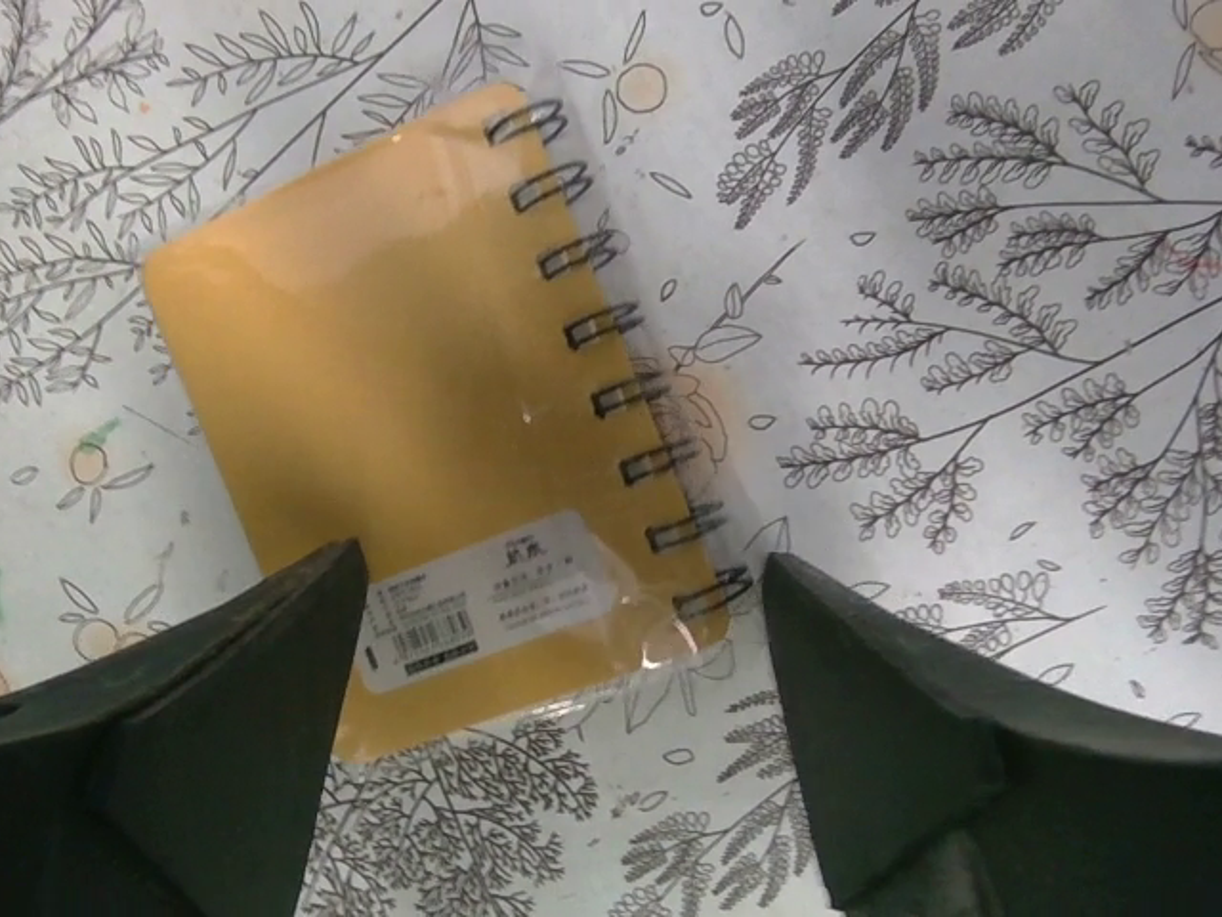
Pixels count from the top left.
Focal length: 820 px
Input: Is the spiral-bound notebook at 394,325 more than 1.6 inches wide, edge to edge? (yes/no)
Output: Yes.
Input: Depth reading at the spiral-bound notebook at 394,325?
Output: Around 5.9 inches.
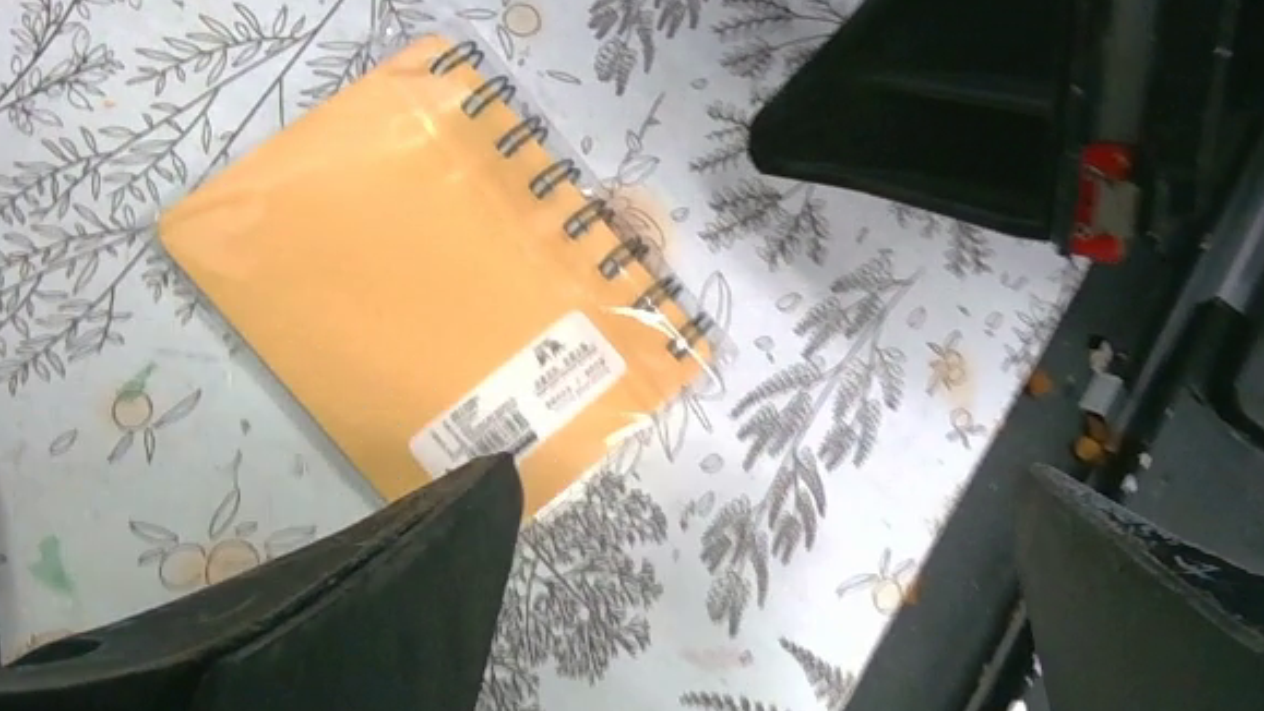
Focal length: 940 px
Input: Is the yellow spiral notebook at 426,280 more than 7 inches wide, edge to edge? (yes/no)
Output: No.
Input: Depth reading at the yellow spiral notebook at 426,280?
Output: Around 8.7 inches.
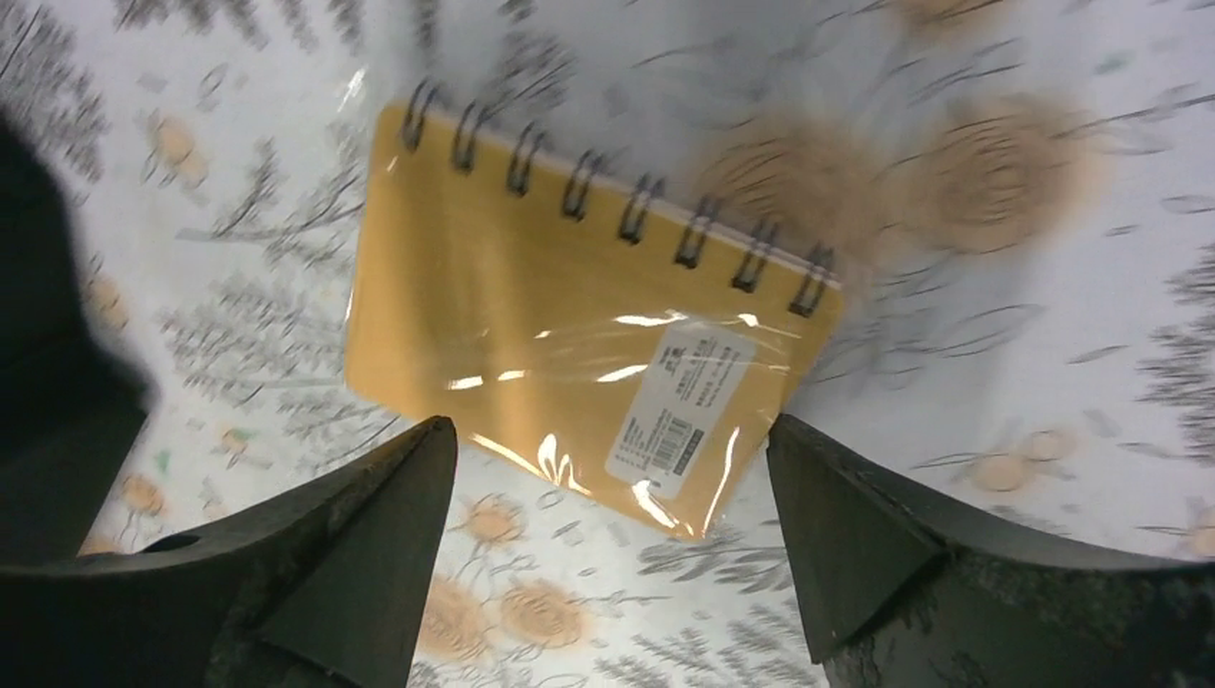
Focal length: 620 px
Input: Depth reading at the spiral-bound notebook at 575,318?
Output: Around 5.5 inches.
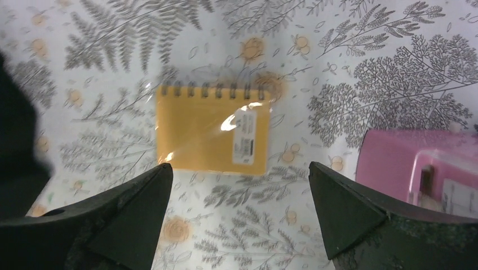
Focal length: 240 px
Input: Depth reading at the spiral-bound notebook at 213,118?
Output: Around 8.9 inches.
